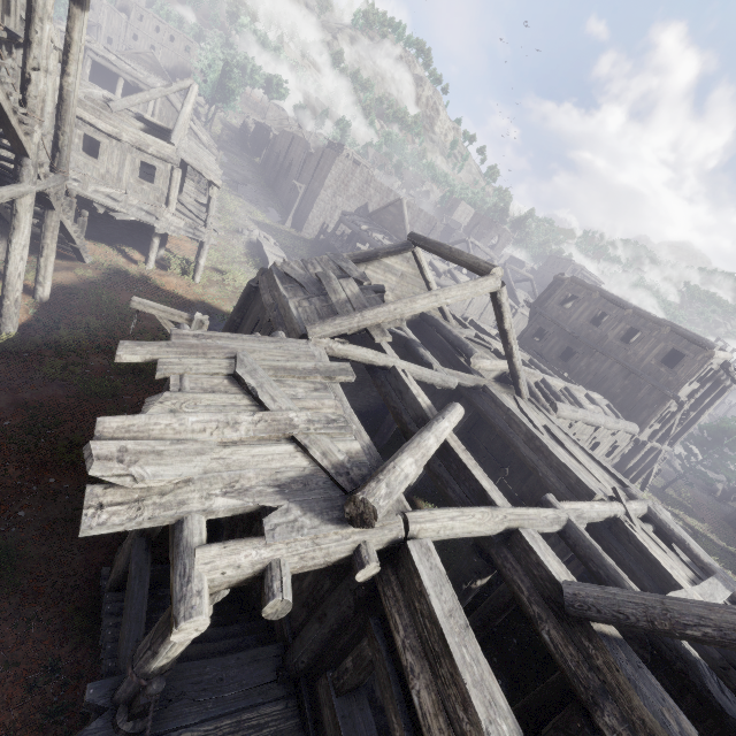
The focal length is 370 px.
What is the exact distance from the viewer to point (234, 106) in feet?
196

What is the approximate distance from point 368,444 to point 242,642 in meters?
3.68

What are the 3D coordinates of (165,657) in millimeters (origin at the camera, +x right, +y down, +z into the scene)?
(-2217, 3159, 4020)

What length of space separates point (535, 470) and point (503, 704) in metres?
7.16

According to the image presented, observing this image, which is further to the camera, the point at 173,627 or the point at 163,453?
the point at 163,453

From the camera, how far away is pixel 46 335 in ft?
39.3

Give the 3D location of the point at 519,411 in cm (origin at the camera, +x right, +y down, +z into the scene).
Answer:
(454, 129, 1105)

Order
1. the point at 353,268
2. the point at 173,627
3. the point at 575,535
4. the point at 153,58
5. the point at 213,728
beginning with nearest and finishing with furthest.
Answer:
the point at 173,627 → the point at 213,728 → the point at 575,535 → the point at 353,268 → the point at 153,58

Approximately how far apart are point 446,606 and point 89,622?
6784 millimetres

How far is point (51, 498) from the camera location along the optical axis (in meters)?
8.27

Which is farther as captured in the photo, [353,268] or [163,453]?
[353,268]

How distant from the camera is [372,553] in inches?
169

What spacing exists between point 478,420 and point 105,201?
63.1 ft

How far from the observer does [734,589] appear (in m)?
8.02

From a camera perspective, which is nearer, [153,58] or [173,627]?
[173,627]

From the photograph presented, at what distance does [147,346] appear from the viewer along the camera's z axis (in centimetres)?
607

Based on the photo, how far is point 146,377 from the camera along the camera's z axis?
12.6 meters

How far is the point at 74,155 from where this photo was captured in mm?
17375

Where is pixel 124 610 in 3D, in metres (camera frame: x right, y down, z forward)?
(-3.48, 3.46, 5.26)

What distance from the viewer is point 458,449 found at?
7.28m

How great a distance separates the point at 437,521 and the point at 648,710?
9.97 feet

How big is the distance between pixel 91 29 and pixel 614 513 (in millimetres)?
83390

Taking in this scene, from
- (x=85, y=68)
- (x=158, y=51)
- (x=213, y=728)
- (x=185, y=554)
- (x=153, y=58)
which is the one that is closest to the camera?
(x=185, y=554)
